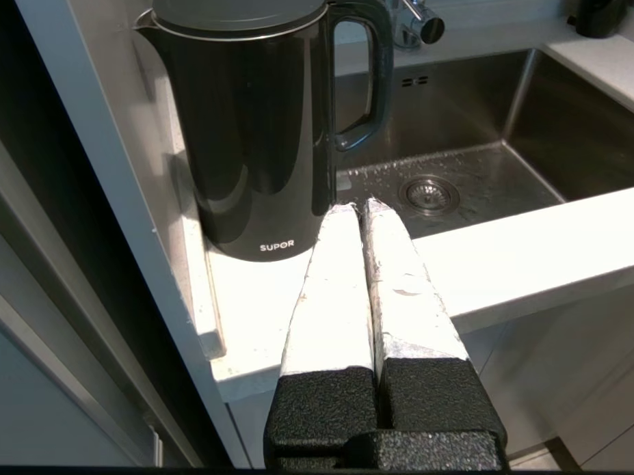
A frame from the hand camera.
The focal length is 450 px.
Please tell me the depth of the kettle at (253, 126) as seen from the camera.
Approximately 34.6 centimeters.
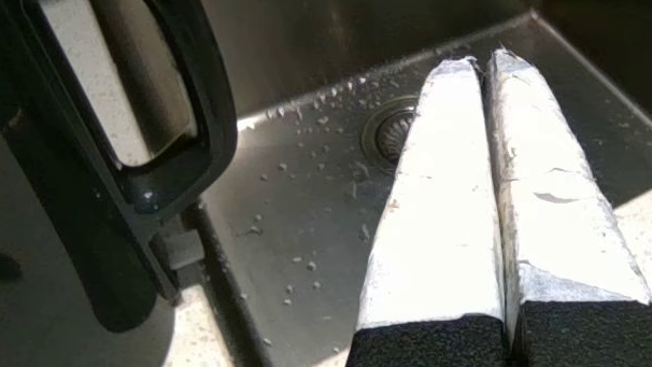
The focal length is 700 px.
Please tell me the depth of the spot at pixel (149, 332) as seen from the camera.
Approximately 36.4 centimeters.
